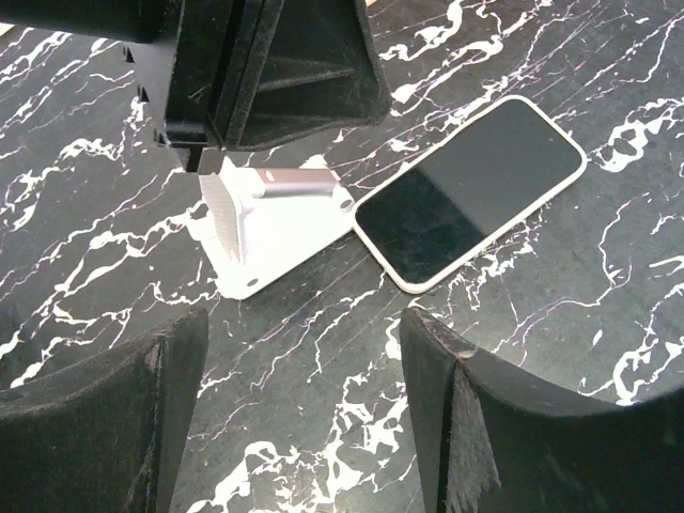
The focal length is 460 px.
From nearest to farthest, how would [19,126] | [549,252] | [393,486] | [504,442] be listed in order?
[504,442] < [393,486] < [549,252] < [19,126]

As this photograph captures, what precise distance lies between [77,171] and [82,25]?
0.349m

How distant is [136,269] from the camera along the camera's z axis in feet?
1.167

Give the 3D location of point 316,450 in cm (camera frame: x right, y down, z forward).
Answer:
(-1.6, 12.0, 28.5)

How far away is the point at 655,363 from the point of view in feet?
0.881

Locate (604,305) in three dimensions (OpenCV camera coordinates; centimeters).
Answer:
(15.9, 3.0, 28.5)

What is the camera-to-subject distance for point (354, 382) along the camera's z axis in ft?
0.969

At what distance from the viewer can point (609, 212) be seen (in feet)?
0.999

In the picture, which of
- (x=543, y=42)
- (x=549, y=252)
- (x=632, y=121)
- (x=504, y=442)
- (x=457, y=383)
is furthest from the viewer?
(x=543, y=42)

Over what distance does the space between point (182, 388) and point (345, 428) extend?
18.5cm

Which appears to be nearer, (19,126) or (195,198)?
(195,198)

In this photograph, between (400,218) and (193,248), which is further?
(193,248)

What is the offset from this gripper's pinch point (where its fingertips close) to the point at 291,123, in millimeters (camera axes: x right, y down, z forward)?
(-4, -65, 9)

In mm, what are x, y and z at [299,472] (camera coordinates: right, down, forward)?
(-26, 133, 282)

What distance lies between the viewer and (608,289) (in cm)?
28.7

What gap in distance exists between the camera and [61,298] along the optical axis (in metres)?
0.359

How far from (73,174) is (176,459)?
1.210ft

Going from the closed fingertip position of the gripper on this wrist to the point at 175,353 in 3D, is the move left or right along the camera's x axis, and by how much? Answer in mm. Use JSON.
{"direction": "left", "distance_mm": 29}

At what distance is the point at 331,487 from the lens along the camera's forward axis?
0.904 feet

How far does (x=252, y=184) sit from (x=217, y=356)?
12.5cm

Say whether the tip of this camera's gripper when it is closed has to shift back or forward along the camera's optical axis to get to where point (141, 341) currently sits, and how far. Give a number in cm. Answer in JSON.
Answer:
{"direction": "back", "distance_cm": 4.3}

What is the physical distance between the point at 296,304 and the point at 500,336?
13.5cm

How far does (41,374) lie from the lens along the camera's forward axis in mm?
339

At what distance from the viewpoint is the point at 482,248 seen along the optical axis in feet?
1.001

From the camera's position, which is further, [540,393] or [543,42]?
[543,42]

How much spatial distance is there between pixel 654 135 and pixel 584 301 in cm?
12.9

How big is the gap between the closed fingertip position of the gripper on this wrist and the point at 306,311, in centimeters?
17.1
